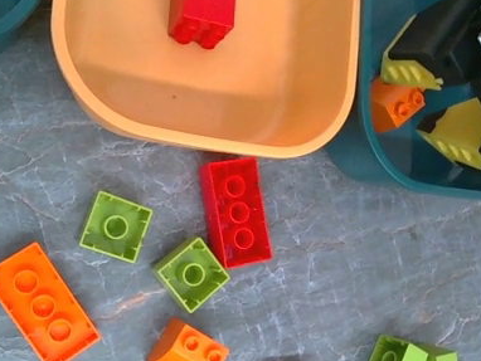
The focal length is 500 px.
Query: If the camera had to face away from the olive green lego near column 116, row 224, which way would it rotate, right or left?
Result: right
Query: Suppose the olive green lego near column 116, row 224 gets nudged to the left in the picture; would it end up more centred?
Result: no
